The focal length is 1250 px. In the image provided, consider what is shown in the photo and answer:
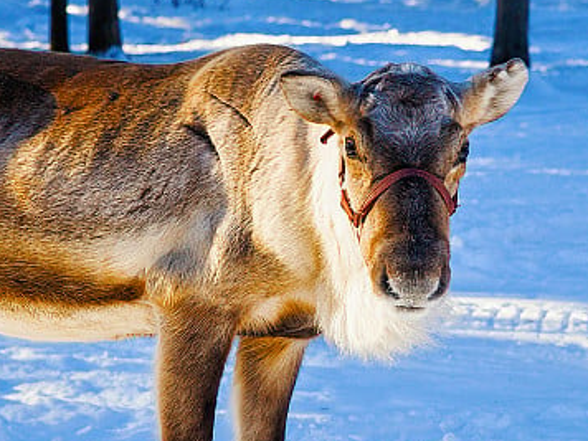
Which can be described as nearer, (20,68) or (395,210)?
(395,210)

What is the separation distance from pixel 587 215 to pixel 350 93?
20.0 feet

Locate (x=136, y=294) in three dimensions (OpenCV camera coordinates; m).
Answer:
(-0.50, 0.24, 3.98)

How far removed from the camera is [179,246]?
3.90 meters

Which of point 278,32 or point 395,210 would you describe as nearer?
point 395,210

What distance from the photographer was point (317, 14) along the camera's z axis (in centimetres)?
2169

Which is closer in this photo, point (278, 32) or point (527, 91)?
point (527, 91)

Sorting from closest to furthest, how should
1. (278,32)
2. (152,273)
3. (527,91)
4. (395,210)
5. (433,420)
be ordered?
(395,210), (152,273), (433,420), (527,91), (278,32)

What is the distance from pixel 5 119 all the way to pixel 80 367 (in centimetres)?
270

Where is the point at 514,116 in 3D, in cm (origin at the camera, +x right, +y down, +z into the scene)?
(241, -113, 1361)

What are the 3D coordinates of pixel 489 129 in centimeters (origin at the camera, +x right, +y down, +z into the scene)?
(198, -92, 1260)

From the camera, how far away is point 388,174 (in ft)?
11.1

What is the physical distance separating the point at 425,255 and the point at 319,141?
0.71 m

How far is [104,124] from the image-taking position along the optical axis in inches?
163

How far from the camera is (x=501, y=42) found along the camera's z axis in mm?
15423

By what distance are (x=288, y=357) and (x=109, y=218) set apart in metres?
0.77

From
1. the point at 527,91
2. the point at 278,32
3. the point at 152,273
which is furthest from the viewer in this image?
the point at 278,32

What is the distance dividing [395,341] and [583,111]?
1063 centimetres

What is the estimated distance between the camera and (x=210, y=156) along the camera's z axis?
158 inches

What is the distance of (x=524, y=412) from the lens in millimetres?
5877

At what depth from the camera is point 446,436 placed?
18.5 ft

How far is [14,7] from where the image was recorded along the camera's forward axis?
22.1 m

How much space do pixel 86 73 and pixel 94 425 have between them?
2091 mm
